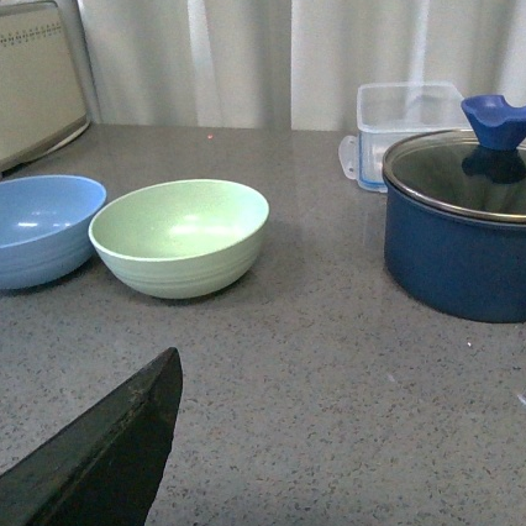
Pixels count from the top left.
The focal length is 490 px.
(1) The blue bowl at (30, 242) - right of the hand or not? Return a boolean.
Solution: false
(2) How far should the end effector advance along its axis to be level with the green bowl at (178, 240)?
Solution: The green bowl at (178, 240) is 0.300 m ahead.
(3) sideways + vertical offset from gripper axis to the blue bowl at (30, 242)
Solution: To line the gripper up with the blue bowl at (30, 242) in its own frame, it should move 0.224 m to the left and 0.098 m down.
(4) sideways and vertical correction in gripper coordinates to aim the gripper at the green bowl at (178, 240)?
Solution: You'd move 0.145 m to the left and 0.137 m down.
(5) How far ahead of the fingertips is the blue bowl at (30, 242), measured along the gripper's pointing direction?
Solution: Roughly 0.226 m.
